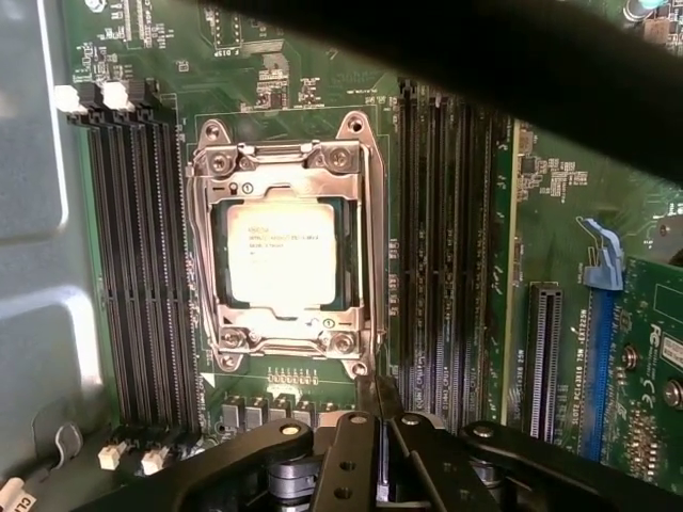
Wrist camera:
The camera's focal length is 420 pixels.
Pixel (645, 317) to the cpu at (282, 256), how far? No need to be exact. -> about 12 cm
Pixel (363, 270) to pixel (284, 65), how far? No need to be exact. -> about 8 cm
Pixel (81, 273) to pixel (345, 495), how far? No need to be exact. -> about 16 cm
